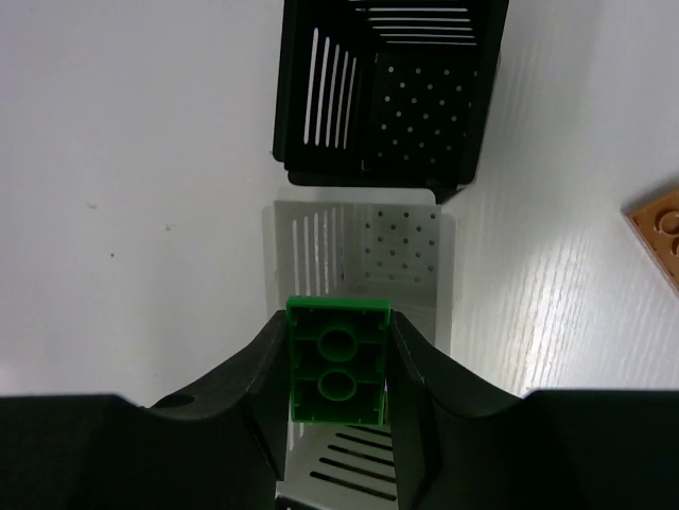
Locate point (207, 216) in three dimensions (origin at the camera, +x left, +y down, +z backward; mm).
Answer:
(108, -34, -323)

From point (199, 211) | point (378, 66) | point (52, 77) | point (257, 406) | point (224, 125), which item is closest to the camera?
point (257, 406)

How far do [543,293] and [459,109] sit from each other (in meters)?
0.12

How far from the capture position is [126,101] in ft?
1.08

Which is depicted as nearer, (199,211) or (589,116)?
(589,116)

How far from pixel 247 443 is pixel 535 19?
0.26 metres

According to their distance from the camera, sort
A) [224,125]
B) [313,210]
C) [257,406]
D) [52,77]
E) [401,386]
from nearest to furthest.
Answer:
[257,406] < [401,386] < [313,210] < [224,125] < [52,77]

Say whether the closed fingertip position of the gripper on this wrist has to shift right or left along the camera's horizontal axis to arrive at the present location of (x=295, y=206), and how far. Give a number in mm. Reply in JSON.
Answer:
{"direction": "left", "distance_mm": 22}

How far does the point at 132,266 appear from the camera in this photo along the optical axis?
1.182 ft

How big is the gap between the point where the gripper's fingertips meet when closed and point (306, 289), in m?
0.08

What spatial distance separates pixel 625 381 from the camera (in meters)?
0.25

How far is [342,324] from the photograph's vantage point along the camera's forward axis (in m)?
0.13

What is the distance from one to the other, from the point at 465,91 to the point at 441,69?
2.0cm

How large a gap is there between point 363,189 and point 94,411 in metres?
0.14

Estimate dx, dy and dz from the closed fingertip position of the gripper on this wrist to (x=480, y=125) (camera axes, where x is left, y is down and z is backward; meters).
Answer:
(-0.052, -0.071, -0.004)

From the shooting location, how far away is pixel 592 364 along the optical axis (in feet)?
0.82

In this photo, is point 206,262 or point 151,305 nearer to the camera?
point 206,262

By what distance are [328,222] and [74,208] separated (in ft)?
0.88

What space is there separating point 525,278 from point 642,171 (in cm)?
8.4

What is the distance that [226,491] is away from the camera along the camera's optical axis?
64 millimetres

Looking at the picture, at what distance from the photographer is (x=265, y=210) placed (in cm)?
30.3

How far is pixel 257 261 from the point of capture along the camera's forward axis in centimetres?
31.6

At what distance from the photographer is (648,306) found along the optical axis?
23.4cm

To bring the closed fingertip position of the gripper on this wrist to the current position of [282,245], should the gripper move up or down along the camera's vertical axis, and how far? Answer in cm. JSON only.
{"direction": "up", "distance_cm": 2.8}

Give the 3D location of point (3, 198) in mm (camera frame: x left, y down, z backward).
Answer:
(336, -61, -404)

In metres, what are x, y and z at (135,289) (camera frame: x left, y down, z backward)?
(0.186, 0.026, -0.365)

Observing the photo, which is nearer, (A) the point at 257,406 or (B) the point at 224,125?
(A) the point at 257,406
